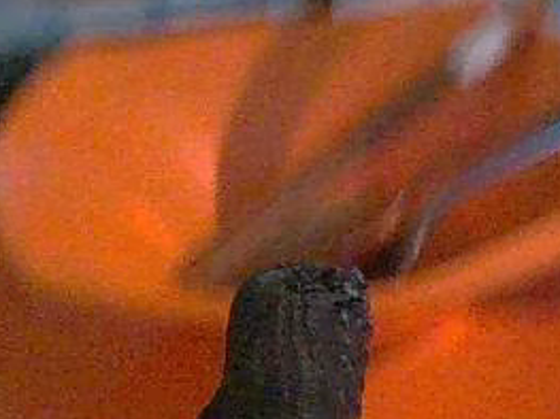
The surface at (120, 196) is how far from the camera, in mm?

Approximately 269 mm

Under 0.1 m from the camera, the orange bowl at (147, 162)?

No

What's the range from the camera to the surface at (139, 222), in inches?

Approximately 11 in

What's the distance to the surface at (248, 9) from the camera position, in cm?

Approximately 41 cm

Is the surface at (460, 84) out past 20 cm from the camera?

Yes

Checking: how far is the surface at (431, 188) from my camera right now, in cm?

Approximately 27 cm

